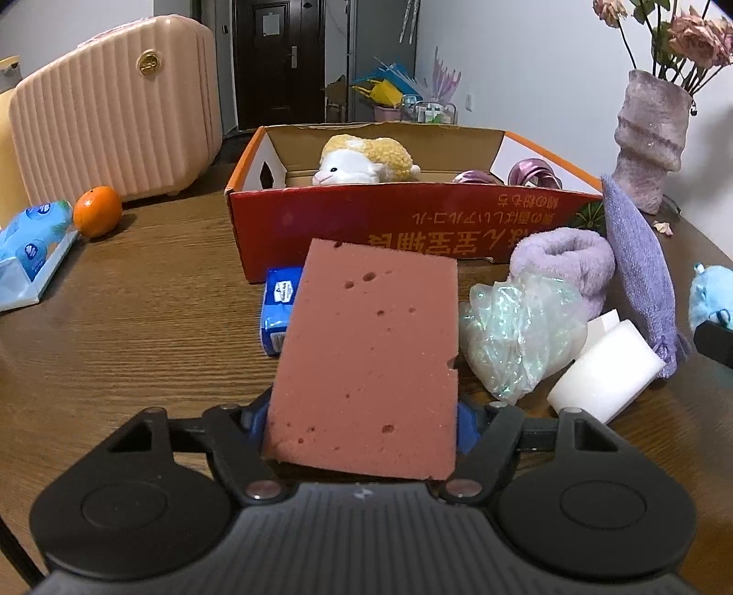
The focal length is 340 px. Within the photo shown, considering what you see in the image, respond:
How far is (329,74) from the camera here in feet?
12.132

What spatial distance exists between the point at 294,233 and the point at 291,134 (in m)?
0.223

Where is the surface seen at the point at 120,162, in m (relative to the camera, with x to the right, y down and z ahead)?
(-0.295, -0.173, 0.309)

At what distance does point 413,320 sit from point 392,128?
13.10 inches

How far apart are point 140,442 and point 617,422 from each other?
0.224 m

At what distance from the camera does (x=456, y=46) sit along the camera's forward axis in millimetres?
1512

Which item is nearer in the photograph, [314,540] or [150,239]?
[314,540]

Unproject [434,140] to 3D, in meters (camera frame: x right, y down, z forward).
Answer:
(0.089, -0.212, 0.399)

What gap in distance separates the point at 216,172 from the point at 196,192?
0.234ft

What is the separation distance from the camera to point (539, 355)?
136mm

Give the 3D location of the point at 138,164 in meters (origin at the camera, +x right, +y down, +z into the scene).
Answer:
(-0.270, -0.169, 0.318)

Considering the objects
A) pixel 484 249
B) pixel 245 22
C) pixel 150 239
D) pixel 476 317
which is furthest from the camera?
pixel 245 22

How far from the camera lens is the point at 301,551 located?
0.141 feet

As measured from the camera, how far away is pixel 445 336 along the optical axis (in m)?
0.132

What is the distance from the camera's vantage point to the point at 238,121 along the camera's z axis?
3948mm

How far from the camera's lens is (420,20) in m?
1.979

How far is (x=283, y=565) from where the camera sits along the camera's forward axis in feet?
0.129

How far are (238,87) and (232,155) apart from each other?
3.636 meters

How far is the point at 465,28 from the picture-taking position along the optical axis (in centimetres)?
136.1

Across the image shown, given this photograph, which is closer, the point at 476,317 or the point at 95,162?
the point at 476,317

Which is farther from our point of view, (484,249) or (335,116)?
(335,116)

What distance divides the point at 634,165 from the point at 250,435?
0.631 m

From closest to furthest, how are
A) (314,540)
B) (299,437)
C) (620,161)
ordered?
(314,540) < (299,437) < (620,161)
